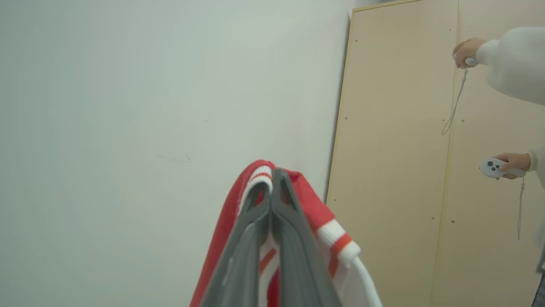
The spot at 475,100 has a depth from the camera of 0.844 metres.
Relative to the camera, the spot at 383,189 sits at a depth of 0.951 metres.
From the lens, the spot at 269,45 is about 0.805 metres away.
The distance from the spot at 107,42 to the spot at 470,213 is 1.150 metres.
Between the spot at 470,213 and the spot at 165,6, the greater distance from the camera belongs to the spot at 470,213.
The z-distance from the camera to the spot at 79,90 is 0.377 metres.
